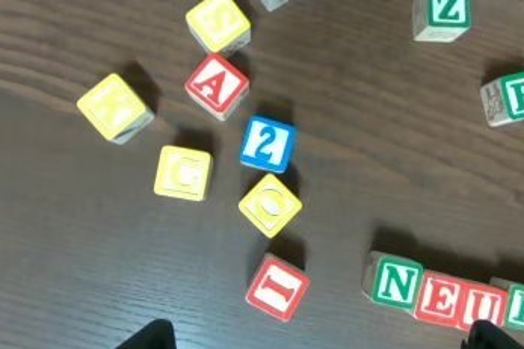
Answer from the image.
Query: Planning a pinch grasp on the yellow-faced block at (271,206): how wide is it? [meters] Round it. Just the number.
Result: 0.03
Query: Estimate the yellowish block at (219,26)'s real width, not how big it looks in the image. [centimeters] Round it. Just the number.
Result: 3
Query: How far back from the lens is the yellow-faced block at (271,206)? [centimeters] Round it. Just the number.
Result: 30
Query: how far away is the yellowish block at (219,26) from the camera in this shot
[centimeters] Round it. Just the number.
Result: 31
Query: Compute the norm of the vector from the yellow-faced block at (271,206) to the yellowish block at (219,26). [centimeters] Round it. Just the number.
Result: 12
